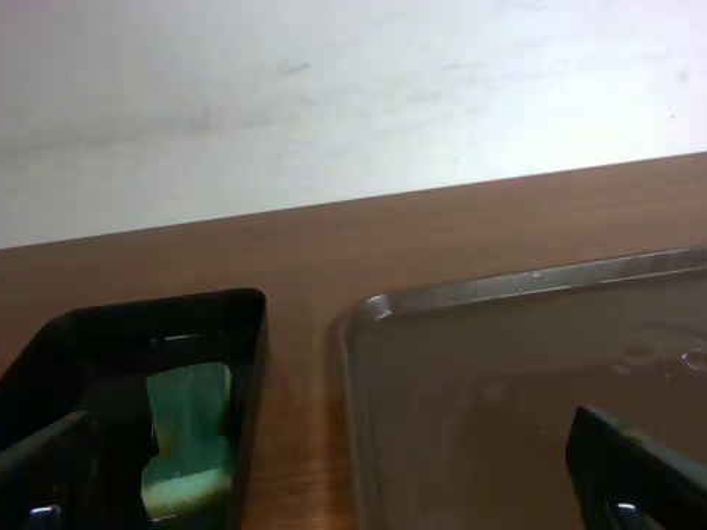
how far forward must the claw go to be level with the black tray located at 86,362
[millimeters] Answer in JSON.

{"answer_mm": 250}

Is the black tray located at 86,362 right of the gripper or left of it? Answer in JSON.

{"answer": "left"}

